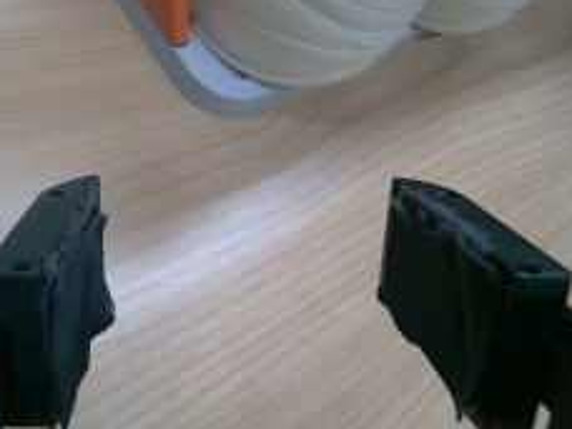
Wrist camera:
Could you estimate how far point (294, 344) is from the camera? I need it in cm.
Answer:
approx. 18.8 cm
What's the distance to point (176, 33) from the camera position? I need it in cm.
Answer:
approx. 19.8 cm
Find the depth of point (224, 380). I need it in cm.
Answer:
approx. 17.0 cm
Is it the case that point (161, 179) is closer to the camera than point (33, 324)?
Answer:
no
State how much farther from the camera point (500, 179) is than point (164, 242). I need it in cm.
Answer:
approx. 11.2 cm
I'm wondering how far point (500, 179) is from point (33, 324). I need it in cm.
Answer:
approx. 26.2 cm
